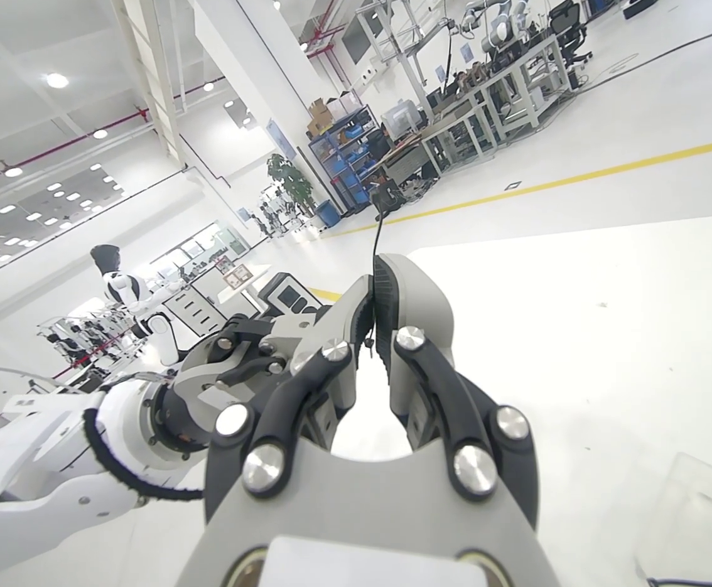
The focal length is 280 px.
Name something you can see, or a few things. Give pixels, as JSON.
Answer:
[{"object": "thin black zip tie", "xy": [377, 236]}]

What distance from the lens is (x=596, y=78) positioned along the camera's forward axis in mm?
3192

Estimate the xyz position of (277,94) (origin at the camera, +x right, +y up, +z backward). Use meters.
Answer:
(-1.259, 3.227, -4.333)

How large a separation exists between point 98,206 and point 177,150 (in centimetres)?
187.1

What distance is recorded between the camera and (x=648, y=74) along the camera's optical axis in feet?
7.932

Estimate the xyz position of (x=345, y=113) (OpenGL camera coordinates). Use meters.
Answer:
(-0.168, 2.929, -4.307)

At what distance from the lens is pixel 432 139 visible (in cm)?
400.2

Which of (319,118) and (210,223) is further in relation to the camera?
(210,223)

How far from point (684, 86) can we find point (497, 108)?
1.825 m

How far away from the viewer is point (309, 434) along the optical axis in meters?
0.078

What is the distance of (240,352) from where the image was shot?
203 millimetres

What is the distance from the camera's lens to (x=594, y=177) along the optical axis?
1.765 meters

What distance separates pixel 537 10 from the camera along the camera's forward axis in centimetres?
341.7

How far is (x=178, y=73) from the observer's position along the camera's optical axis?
5184 millimetres

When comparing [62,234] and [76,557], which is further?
[62,234]

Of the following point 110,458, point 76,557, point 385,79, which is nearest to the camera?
point 110,458

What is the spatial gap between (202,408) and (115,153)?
7957mm

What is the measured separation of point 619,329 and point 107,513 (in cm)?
51.2
